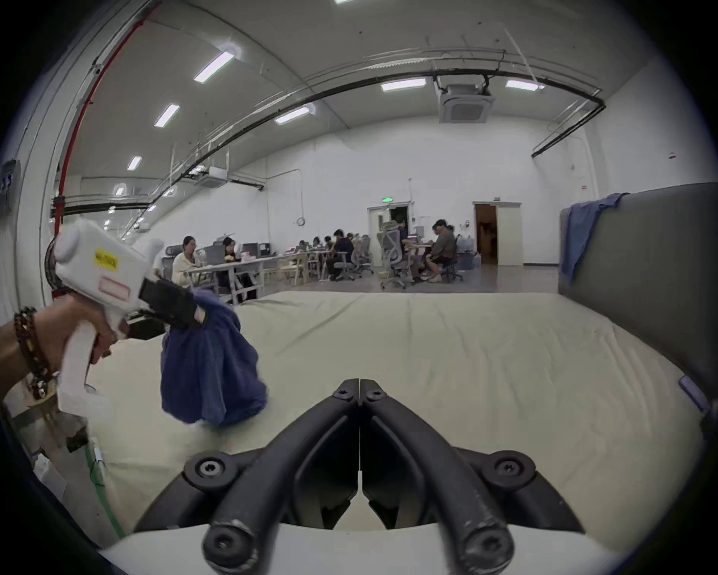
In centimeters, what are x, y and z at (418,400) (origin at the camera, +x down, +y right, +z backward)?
(22.5, 11.9, -38.3)

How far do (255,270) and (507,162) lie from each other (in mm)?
7830

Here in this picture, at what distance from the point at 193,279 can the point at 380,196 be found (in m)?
6.283

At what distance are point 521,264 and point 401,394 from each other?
7.611 meters

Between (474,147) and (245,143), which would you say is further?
(245,143)

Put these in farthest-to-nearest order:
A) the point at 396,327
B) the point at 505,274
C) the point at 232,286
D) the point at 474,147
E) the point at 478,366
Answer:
the point at 474,147, the point at 505,274, the point at 232,286, the point at 396,327, the point at 478,366

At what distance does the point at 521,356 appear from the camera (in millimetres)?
455

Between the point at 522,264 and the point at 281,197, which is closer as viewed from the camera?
the point at 522,264

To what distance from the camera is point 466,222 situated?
20.242 ft

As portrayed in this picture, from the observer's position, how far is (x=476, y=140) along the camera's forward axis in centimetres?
539.8

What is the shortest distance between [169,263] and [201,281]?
819 mm

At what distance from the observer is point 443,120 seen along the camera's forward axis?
323.1 cm

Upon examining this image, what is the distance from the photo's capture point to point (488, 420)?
11.38 inches

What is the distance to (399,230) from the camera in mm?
3851

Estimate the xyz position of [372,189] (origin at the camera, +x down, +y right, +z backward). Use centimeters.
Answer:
(-337.4, 47.8, -692.8)

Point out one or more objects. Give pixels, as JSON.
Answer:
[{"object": "blue cloth", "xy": [581, 231]}, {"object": "grey headboard", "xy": [644, 270]}, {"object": "drape side-on", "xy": [210, 368]}]

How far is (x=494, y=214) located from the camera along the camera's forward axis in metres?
5.884

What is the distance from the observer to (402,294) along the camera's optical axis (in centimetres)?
127.0
